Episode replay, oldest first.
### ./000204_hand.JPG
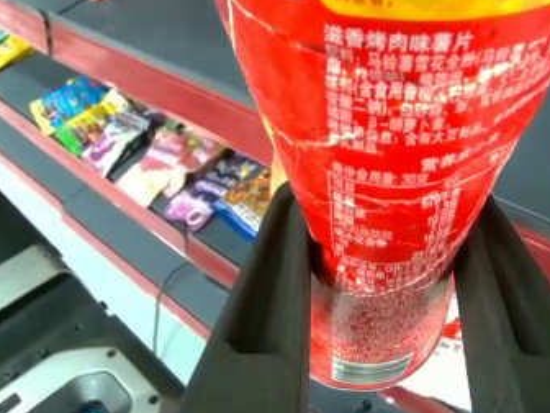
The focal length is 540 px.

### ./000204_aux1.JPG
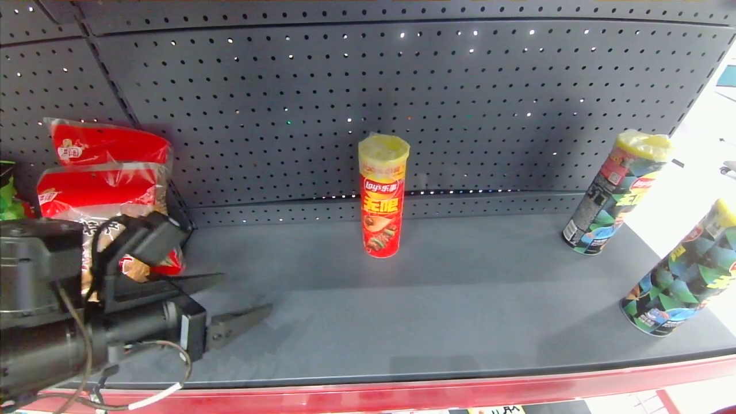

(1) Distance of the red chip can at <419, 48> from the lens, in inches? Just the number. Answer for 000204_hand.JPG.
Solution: 2.2
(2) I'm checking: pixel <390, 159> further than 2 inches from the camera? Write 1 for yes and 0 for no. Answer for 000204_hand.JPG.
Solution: 1
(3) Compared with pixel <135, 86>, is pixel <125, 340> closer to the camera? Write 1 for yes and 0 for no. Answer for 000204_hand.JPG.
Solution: 1
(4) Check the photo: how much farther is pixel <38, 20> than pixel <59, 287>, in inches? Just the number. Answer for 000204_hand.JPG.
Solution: 6.7
